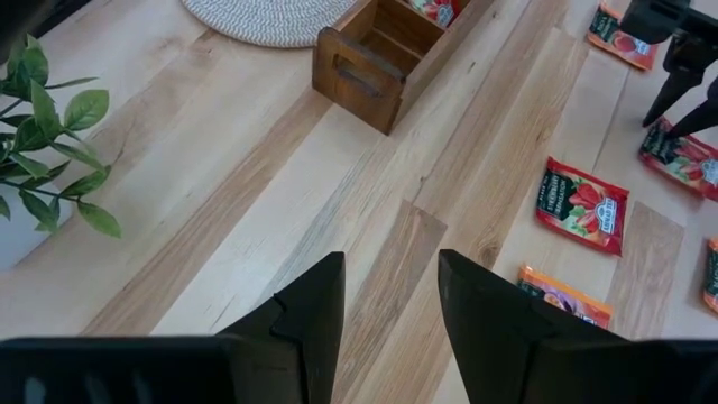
Question: In image pixels, stepping by dx = x of the red tea packet at (581,202) minus x of the potted plant moves you which way, right or left?
Answer: right

Question: Which arrow key, left or right, moves a cursor on this image from the red tea packet at (581,202) toward the potted plant?
Answer: left

